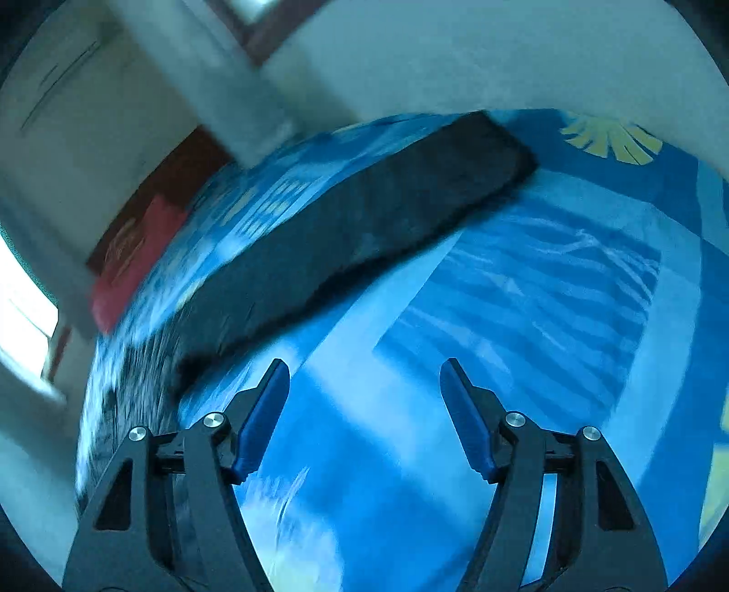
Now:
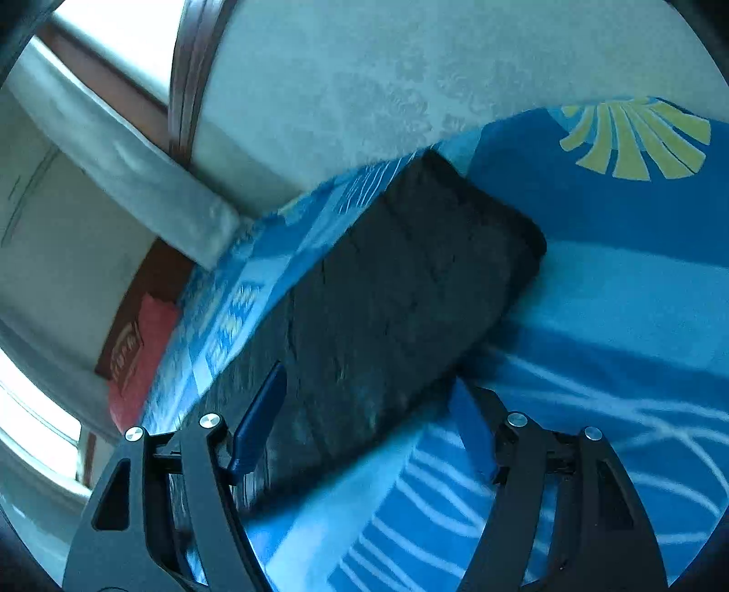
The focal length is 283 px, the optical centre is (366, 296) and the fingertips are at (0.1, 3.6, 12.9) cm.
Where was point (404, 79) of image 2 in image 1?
[477, 66]
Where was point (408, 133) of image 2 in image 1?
[463, 100]
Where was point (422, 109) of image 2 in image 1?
[480, 88]
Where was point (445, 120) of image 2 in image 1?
[493, 99]
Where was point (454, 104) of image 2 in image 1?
[501, 91]
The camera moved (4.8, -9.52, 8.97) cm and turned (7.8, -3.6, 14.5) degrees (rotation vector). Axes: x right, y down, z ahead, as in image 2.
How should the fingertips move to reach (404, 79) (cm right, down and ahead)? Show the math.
Same point in image 1: (477, 66)
Lens distortion: too large to triangulate
Depth ~ 18.7 cm
Right of the camera ~ 3.3 cm
Down from the camera ~ -18.5 cm
From the fingertips = (right, down, depth) - fingertips = (3.3, -18.5, 18.7) - (0.1, 3.6, 12.9) = (3.2, -22.1, 5.8) cm
If I closed now, would that point be between the fingertips? no
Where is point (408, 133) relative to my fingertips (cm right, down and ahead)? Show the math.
Same point in image 1: (463, 100)
Lens distortion: too large to triangulate
Depth ~ 24.4 cm
Right of the camera ~ 4.1 cm
Down from the camera ~ -16.1 cm
From the fingertips = (right, down, depth) - fingertips = (4.1, -16.1, 24.4) - (0.1, 3.6, 12.9) = (4.0, -19.7, 11.5) cm
If I closed now, would that point be between the fingertips? no
